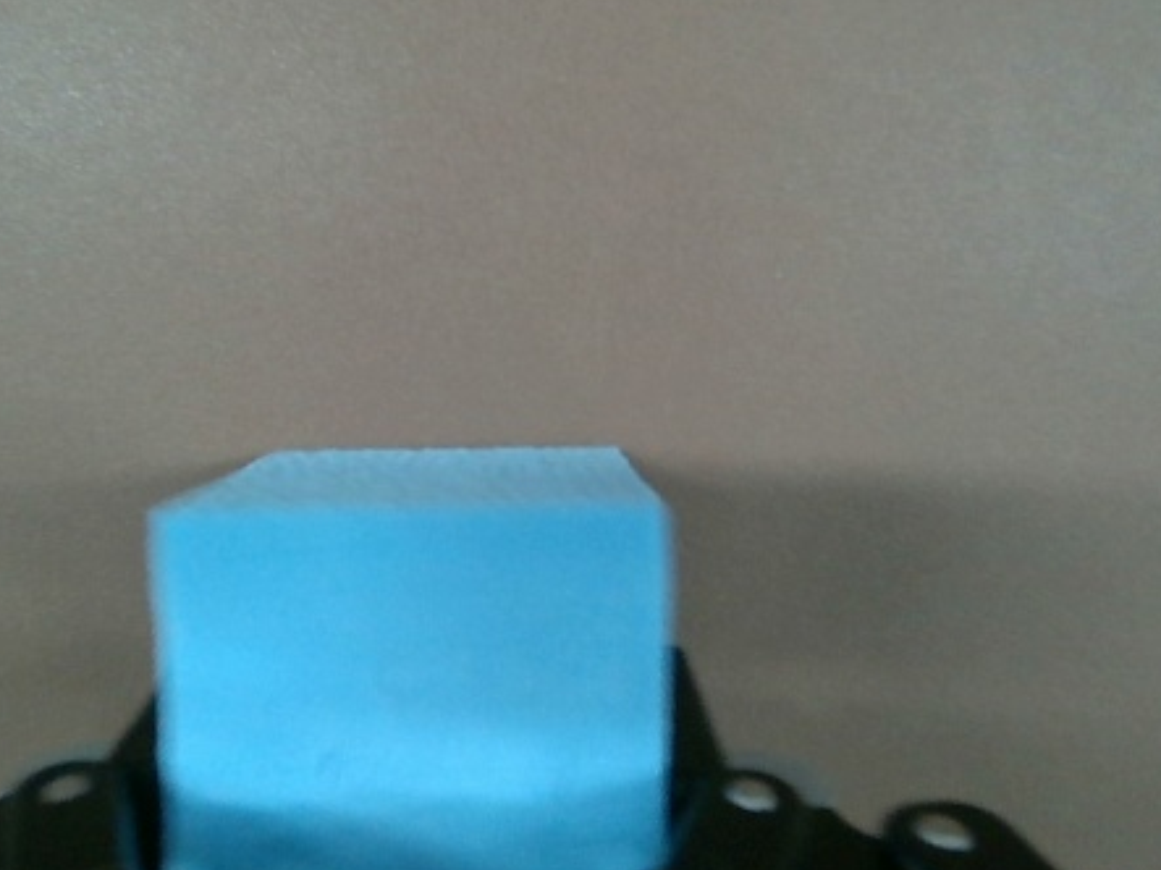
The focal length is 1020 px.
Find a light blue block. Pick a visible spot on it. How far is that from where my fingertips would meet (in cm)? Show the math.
Where the fingertips would meet: pixel (443, 693), depth ≈ 16.4 cm
Light blue block: pixel (418, 687), depth ≈ 11.9 cm
Forward = object depth − fingertip depth = 11.9 − 16.4 = -4.5 cm
Right of the fingertips ≈ 0.0 cm
Down from the fingertips ≈ -1.7 cm
Distance = √(forward² + right² + down²) = √((-4.5)² + 0.0² + (-1.7)²) = 4.8 cm
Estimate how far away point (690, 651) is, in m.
0.175
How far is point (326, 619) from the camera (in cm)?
11.8
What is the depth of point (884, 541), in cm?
17.7
